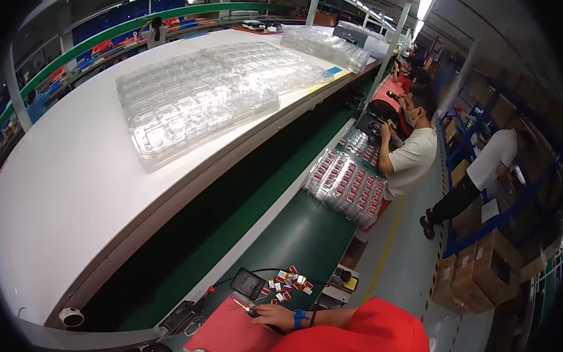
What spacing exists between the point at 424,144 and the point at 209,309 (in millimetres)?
1258

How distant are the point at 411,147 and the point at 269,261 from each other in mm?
947

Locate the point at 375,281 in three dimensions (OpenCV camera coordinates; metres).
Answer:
(0.787, 0.881, 1.338)

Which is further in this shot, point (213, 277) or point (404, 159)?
point (404, 159)

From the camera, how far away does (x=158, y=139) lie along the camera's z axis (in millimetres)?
236

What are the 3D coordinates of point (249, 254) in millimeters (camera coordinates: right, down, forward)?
(-109, 262, 618)

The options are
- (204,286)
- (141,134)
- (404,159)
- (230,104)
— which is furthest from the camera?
(404,159)

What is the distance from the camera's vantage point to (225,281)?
21.54 inches

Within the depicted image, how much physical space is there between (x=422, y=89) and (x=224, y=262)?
1300 mm

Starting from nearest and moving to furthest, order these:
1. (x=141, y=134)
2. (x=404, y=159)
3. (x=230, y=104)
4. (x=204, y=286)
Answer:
(x=141, y=134) < (x=230, y=104) < (x=204, y=286) < (x=404, y=159)

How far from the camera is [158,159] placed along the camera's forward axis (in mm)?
228

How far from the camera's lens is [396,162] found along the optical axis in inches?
36.45

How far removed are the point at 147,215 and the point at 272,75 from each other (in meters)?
0.383

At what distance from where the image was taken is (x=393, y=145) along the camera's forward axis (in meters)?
1.310

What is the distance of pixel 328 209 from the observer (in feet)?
2.680

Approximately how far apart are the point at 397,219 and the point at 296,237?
1.736 metres

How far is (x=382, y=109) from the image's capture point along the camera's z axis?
59.82 inches

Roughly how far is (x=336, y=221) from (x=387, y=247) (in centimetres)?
125.7

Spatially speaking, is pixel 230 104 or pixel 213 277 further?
pixel 213 277

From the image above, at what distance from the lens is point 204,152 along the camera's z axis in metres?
0.257

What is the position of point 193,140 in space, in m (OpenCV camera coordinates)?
(-0.124, -0.050, 0.256)

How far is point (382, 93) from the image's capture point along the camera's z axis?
1809 mm
